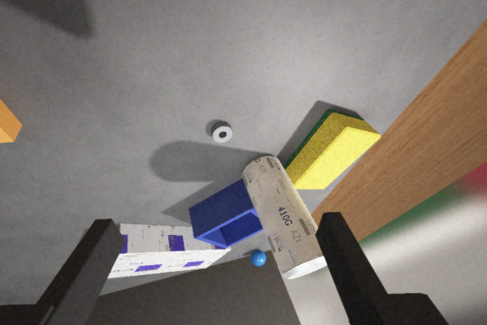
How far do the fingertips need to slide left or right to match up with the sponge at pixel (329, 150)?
right: 114 millimetres
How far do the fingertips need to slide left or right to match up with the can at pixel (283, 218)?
right: 58 millimetres
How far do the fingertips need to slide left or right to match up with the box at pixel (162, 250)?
left: 94 millimetres
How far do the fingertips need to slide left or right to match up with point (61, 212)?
left: 184 millimetres
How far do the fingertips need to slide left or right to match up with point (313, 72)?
right: 81 millimetres
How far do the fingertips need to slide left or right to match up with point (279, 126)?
right: 59 millimetres
